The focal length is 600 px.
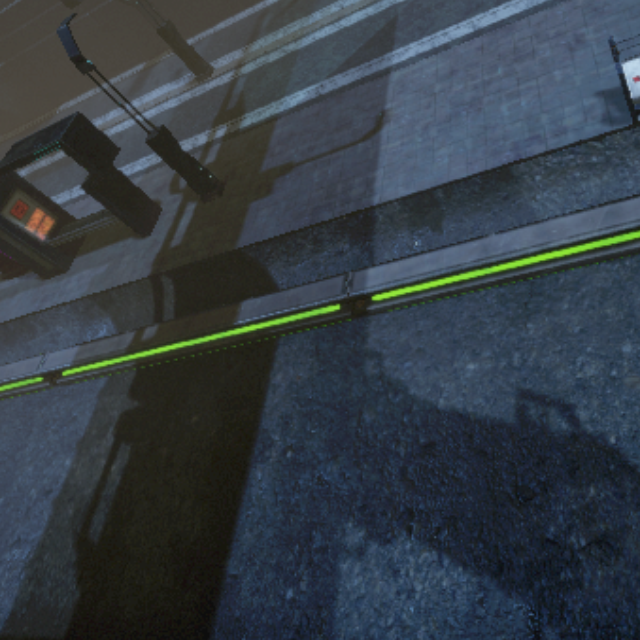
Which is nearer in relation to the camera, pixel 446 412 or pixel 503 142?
pixel 446 412

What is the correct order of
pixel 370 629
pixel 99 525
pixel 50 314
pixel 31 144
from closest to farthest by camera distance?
pixel 370 629
pixel 99 525
pixel 31 144
pixel 50 314

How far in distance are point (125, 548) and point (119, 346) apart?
4.95 m

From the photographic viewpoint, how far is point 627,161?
34.2 ft

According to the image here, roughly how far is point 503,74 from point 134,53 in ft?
69.6

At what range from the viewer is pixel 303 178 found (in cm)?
1524

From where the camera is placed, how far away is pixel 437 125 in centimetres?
1329

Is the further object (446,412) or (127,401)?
(127,401)

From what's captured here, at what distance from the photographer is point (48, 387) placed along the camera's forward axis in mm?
18672

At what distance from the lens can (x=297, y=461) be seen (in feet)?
40.0

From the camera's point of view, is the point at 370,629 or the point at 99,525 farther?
the point at 99,525

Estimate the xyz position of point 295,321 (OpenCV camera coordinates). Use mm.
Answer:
(-477, -89, 13942)

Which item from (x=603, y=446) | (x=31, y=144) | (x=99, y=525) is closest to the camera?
(x=603, y=446)

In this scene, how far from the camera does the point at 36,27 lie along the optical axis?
27486 millimetres

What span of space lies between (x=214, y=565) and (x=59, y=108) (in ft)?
89.2

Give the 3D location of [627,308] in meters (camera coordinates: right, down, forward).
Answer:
(5.16, -0.23, 9.71)

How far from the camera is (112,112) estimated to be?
2647cm

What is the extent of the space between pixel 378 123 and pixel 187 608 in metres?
10.9

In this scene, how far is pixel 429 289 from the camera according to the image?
12136mm

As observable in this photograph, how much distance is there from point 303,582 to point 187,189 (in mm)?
11747

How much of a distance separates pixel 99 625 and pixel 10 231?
1097cm

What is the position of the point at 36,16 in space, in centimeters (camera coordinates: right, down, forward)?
(-1286, -1405, 2710)

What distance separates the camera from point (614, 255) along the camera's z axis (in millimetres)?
10182
